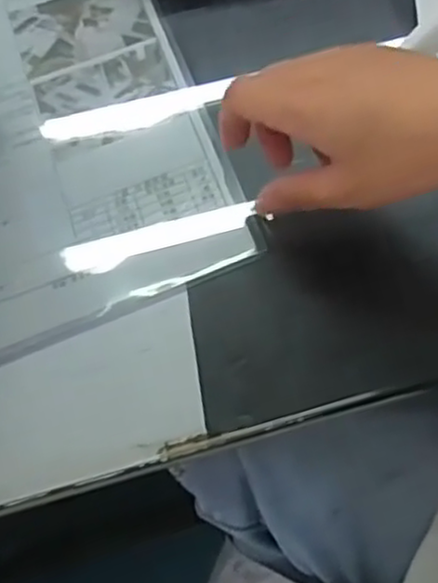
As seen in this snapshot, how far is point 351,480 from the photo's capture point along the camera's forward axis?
455mm

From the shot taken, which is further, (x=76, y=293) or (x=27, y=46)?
(x=27, y=46)

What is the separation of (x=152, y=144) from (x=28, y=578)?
929 mm

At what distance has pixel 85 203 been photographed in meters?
0.44

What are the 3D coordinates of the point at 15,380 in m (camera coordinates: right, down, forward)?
(-0.107, 0.046, 0.398)

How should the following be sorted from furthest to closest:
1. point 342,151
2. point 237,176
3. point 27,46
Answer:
point 27,46
point 237,176
point 342,151

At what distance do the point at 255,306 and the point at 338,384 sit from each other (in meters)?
0.06

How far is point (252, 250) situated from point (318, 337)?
6.3 centimetres

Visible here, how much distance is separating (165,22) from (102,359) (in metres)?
0.24

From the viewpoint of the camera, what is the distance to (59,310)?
1.354 ft

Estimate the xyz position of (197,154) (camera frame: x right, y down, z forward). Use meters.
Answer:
(-0.013, -0.087, 0.435)

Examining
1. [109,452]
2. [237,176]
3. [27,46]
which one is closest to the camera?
[109,452]

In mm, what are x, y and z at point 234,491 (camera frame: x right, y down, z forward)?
(12, 131, 478)

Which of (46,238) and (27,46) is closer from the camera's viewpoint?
(46,238)

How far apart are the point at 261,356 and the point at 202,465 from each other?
0.13 metres

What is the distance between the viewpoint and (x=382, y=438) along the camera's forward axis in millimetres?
452

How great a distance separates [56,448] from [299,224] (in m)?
0.18

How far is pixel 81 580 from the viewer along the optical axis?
1222 mm

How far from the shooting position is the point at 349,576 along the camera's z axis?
1.524ft

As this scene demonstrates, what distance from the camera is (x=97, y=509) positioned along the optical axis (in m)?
1.27

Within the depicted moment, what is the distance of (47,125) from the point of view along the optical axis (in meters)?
0.46

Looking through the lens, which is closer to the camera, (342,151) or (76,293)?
(342,151)

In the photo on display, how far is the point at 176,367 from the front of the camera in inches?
15.49
